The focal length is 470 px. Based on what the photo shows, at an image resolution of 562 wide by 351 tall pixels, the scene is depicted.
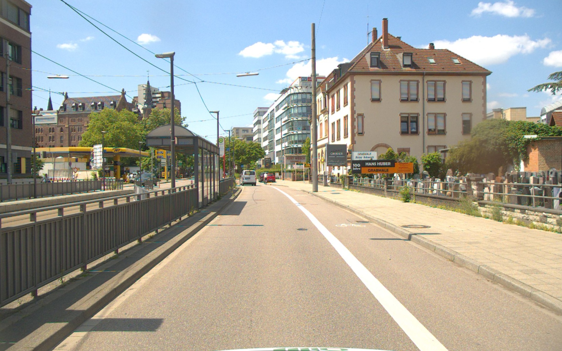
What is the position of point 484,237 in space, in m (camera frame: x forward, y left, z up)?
(10.03, -4.22, -1.32)

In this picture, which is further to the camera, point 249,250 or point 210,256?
point 249,250

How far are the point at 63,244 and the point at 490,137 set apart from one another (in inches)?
1367

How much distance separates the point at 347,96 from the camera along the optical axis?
51718mm

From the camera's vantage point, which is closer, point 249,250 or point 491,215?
point 249,250

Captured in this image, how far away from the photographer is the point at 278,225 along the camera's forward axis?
13518 mm

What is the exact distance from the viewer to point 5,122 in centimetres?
4175

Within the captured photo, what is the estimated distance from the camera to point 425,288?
6.24 meters

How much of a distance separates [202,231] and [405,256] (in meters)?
5.54

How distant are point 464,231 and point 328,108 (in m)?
50.9

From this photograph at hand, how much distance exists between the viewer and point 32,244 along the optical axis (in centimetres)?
517

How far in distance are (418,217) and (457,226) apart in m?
2.33

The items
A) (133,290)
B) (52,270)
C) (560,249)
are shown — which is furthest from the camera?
(560,249)

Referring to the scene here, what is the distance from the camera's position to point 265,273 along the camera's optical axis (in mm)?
7241

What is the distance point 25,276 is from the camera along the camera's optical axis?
5017 millimetres

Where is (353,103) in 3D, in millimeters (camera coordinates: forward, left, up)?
(49545, -7108, 6949)

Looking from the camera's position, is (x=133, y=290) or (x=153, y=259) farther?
(x=153, y=259)

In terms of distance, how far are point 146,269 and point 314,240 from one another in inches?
177

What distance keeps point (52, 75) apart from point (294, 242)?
106ft

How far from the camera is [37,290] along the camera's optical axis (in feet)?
17.2

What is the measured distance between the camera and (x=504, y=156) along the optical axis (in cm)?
3531

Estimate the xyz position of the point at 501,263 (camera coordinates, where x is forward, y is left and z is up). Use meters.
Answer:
(7.54, -3.44, -1.39)

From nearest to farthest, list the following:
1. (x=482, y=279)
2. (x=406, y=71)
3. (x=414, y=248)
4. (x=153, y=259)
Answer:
(x=482, y=279)
(x=153, y=259)
(x=414, y=248)
(x=406, y=71)
